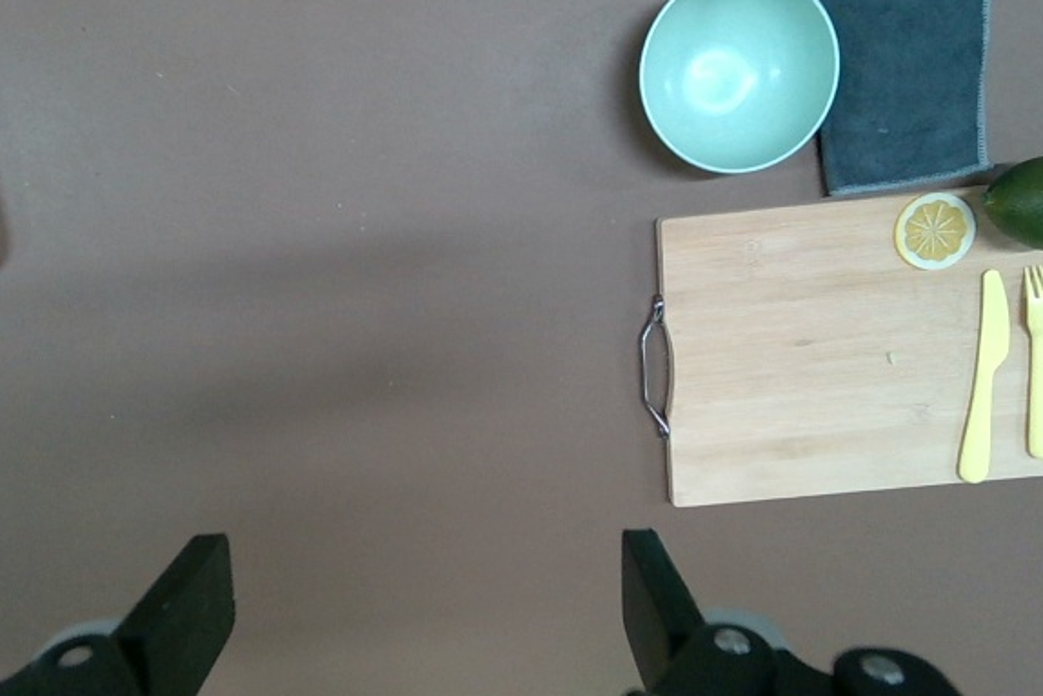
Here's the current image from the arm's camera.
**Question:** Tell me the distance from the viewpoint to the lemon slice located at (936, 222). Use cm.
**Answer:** The depth is 52.2 cm.

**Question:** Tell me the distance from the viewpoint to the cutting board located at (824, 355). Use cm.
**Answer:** The depth is 54.5 cm.

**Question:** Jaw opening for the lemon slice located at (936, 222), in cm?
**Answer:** My estimate is 6.0 cm.

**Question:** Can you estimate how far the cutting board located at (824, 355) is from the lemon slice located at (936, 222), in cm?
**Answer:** Best guess: 12.7 cm.

